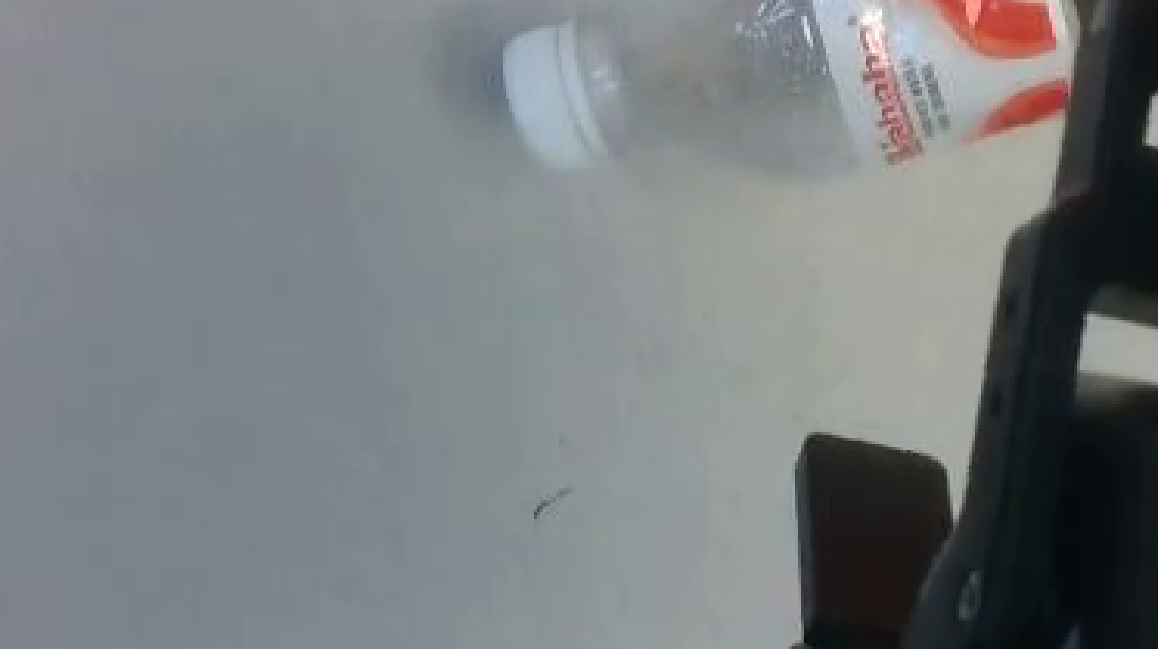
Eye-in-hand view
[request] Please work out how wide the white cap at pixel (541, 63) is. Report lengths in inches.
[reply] 0.7
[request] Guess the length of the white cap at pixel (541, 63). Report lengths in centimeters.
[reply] 3.2
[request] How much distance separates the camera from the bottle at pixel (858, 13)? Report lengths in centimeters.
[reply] 38.3
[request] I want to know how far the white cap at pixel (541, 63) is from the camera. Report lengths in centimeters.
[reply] 41.6
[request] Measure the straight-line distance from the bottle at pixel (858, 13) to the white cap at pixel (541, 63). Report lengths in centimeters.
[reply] 7.6
